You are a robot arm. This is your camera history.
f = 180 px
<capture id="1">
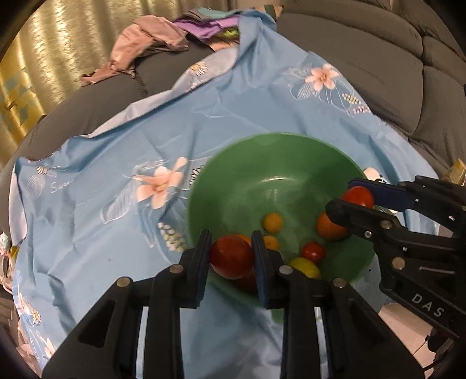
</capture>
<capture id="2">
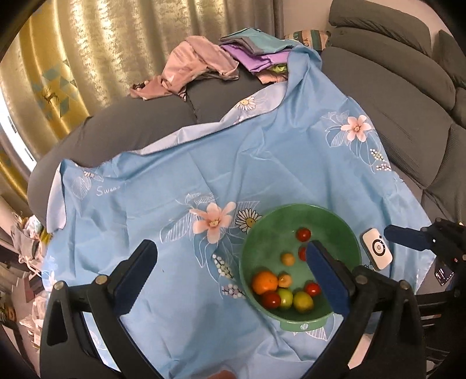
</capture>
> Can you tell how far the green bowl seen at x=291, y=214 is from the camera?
31 cm.
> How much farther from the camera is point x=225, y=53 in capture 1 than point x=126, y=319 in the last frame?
19 cm.
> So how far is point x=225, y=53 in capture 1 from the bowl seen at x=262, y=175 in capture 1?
46 cm.
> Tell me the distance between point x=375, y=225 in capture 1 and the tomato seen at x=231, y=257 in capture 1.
9 cm.
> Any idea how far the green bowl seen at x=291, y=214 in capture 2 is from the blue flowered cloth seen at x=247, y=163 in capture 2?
21 cm.
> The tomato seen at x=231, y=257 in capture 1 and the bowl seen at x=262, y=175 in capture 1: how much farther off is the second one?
15 cm.
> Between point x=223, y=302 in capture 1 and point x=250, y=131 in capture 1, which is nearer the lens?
Point x=223, y=302 in capture 1.
